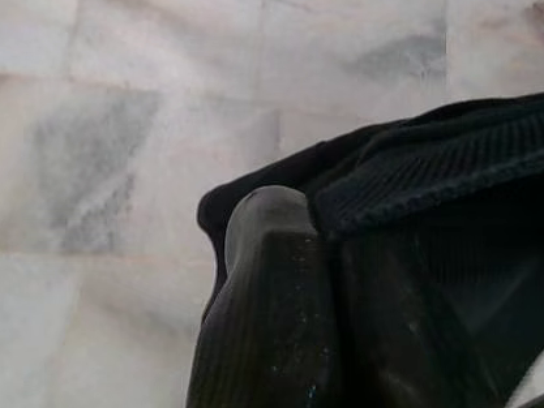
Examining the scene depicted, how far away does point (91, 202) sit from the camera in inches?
27.23

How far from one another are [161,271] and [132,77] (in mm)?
279

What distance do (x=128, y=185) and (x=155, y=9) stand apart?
27.9cm

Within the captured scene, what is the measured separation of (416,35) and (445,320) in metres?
0.90

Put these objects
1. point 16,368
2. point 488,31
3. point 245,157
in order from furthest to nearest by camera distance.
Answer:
point 488,31 > point 245,157 > point 16,368

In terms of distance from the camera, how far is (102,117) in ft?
2.37

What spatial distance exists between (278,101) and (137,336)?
388 millimetres

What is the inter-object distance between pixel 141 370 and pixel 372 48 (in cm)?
59.7

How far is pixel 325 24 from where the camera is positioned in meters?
0.84

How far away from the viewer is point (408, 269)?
0.06 m

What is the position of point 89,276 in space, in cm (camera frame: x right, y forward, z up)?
(-23.1, 67.5, -9.2)

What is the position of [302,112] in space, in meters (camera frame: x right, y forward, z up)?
(0.047, 0.796, 0.139)

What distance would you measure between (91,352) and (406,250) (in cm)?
65.8

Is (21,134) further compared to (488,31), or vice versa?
(488,31)

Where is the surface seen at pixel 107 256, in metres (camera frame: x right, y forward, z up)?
(-0.210, 0.684, -0.067)

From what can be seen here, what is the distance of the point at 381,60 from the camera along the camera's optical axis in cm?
85.2

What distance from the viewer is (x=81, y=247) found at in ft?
2.22

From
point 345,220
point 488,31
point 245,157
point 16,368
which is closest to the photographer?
point 345,220

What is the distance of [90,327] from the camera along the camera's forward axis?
663mm

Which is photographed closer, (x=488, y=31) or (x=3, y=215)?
(x=3, y=215)

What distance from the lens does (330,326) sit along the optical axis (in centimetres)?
6.2

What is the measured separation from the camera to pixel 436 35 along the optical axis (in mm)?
887
